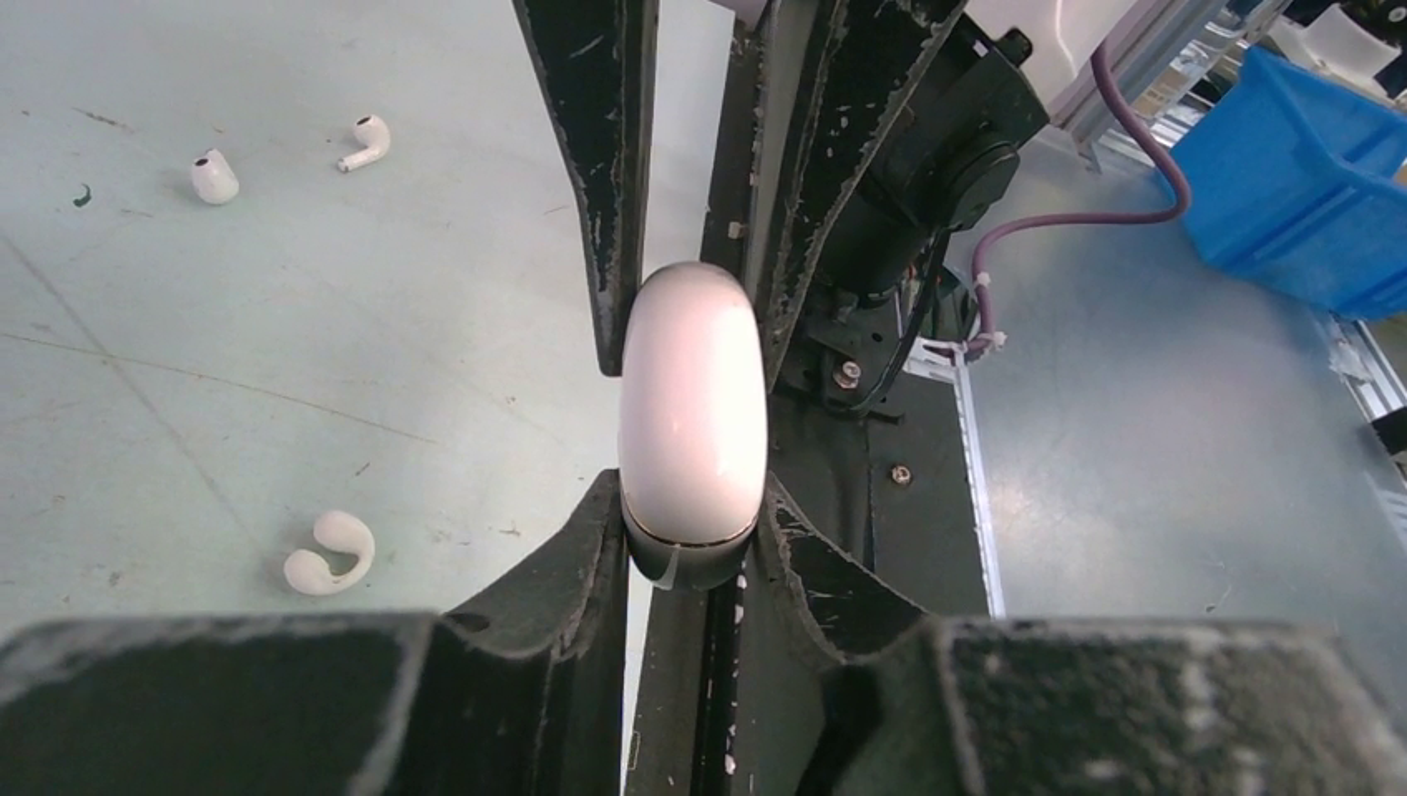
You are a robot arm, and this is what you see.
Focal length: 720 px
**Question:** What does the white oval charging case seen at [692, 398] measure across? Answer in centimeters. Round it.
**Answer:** Approx. 2 cm.

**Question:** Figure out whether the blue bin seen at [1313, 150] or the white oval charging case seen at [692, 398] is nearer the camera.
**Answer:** The white oval charging case.

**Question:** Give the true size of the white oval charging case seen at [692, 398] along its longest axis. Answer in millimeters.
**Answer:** Approx. 53 mm.

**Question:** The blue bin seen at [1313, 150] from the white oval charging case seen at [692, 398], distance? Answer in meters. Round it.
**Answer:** Approx. 0.63 m.

